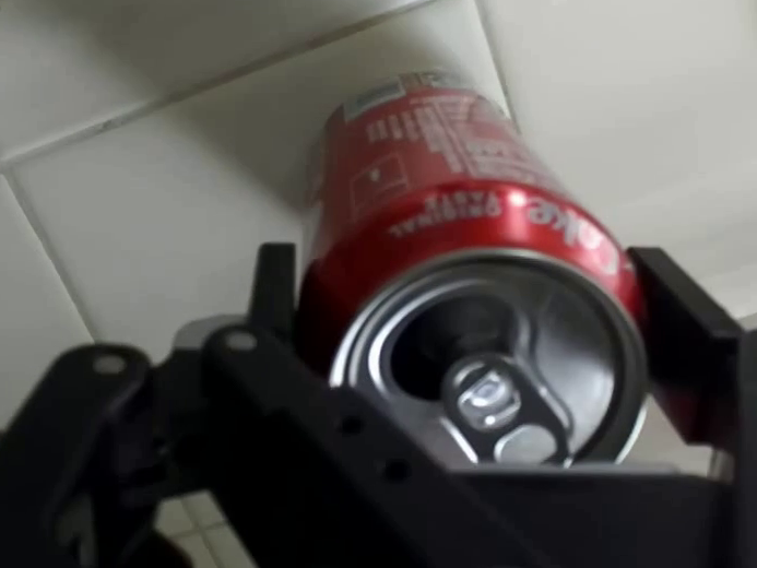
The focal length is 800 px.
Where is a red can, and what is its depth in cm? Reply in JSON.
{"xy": [472, 288], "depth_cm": 13.4}
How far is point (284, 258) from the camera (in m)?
0.151
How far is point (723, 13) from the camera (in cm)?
23.1
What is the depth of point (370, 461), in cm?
8.8
